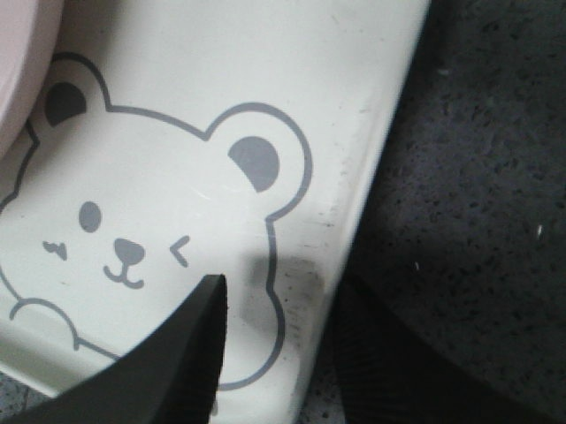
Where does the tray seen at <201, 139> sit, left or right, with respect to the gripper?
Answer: left
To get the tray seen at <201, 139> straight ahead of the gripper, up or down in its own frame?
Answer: up
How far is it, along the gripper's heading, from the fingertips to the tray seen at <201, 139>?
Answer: 1.1 in
